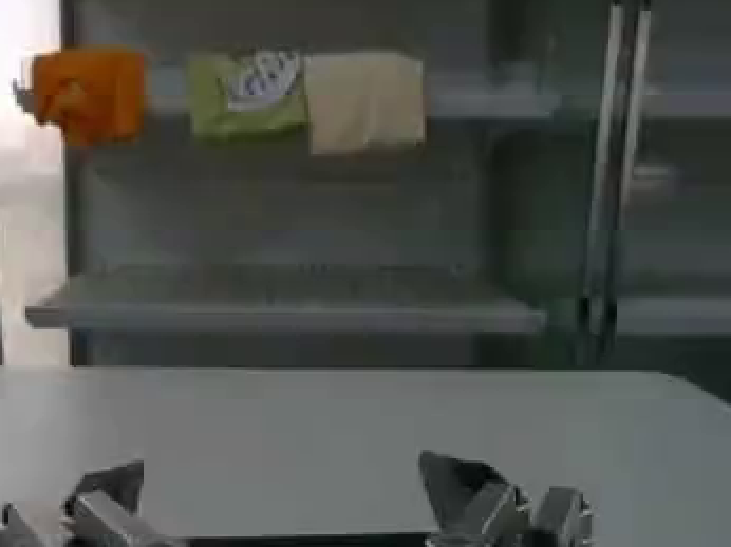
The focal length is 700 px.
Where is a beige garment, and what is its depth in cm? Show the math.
Location: (362, 87)
Edge pixels: (308, 106), (424, 97)
Size in the image = sqrt((424 - 308)^2 + (106 - 97)^2) = 116 px
True size ≈ 18.8 cm
Distance from the camera = focal length * true size / size in the image = 700 * 18.8 / 116 = 113.4 cm
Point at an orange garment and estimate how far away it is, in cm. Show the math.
Location: (85, 79)
Edge pixels: (34, 98), (144, 98)
Size in the image = 144 - 34 = 110 px
True size ≈ 18.0 cm
Distance from the camera = focal length * true size / size in the image = 700 * 18.0 / 110 = 114.5 cm
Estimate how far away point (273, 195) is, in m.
1.529
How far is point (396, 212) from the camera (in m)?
1.533
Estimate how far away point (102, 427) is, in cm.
52.2
